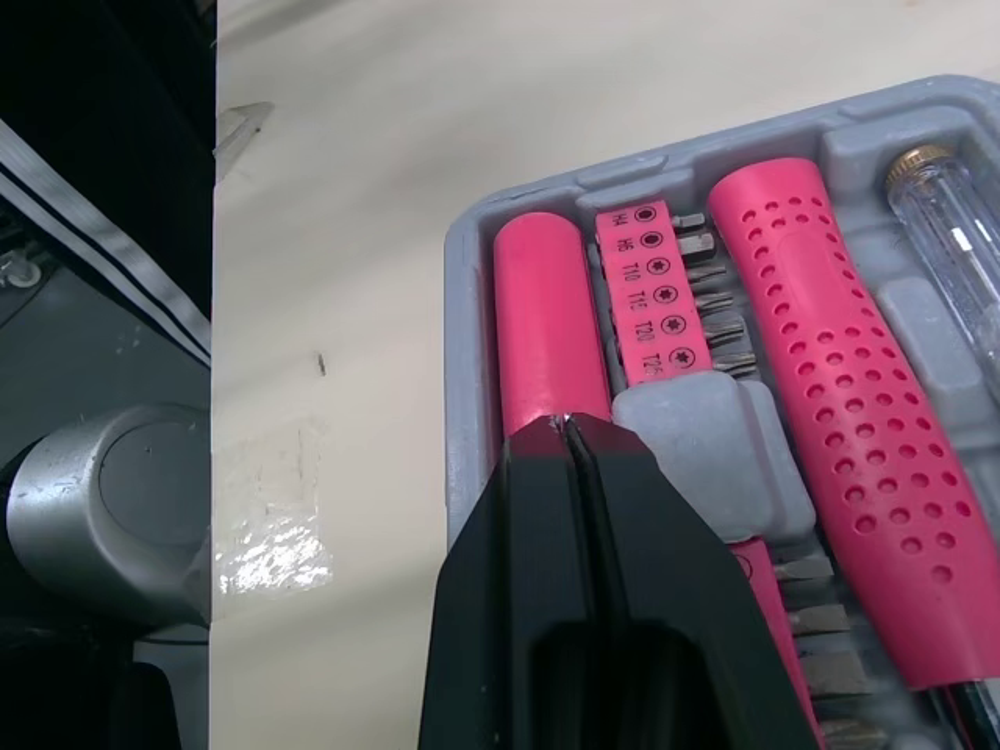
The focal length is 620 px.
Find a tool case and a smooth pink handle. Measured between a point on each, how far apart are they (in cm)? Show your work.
Tool case: pixel (852, 136), depth ≈ 12.6 cm
Smooth pink handle: pixel (908, 532), depth ≈ 8.9 cm
Difference across the image ≈ 7.4 cm
Depth difference = 12.6 - 8.9 = 3.7 cm
Straight-line distance = √(difference across the image² + depth difference²) = √(7.4² + 3.7²) = 8.3 cm
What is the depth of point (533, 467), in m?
0.078
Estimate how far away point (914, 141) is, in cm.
12.3
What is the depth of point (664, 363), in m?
0.114
